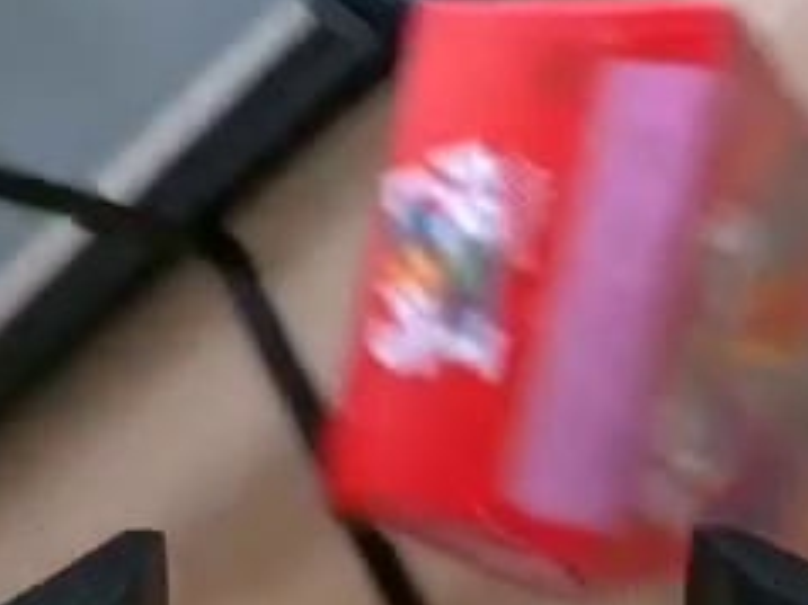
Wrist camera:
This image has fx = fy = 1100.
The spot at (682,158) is 0.114 m above the table.
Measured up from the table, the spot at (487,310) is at 0.118 m.
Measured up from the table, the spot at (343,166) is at 0.000 m.
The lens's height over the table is 0.244 m.
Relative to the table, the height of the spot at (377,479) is 0.120 m.
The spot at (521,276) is 0.117 m above the table.
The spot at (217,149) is 0.017 m above the table.
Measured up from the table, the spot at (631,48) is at 0.114 m.
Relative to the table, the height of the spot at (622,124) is 0.115 m.
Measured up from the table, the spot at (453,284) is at 0.118 m.
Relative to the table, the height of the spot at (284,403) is 0.000 m.
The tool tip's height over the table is 0.147 m.
